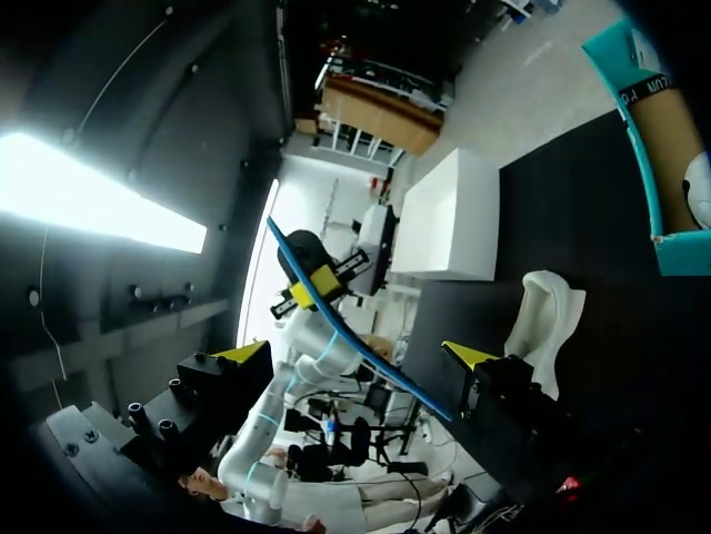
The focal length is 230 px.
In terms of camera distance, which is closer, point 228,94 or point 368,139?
point 228,94

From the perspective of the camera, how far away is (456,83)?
244.5 cm

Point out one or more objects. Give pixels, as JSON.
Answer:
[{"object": "ceiling strip", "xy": [101, 184]}]

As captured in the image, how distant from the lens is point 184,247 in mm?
1822

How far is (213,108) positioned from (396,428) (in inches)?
182.80

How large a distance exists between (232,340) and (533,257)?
562.3 cm

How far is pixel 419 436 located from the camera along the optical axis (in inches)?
65.39

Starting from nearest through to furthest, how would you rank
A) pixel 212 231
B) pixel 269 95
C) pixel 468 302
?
pixel 468 302, pixel 269 95, pixel 212 231

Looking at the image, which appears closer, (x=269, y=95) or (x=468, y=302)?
(x=468, y=302)

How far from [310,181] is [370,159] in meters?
1.45

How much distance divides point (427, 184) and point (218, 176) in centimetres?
422.3

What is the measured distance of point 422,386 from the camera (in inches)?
25.95

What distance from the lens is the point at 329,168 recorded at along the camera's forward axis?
16.611 ft

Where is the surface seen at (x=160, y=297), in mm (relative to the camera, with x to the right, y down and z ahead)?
(-2851, 509, 2499)

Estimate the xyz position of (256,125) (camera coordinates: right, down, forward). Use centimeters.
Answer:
(-210.5, -284.9, 396.7)

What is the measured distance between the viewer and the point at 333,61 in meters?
2.32

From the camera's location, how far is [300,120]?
4.14 metres

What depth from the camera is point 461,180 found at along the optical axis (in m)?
0.48
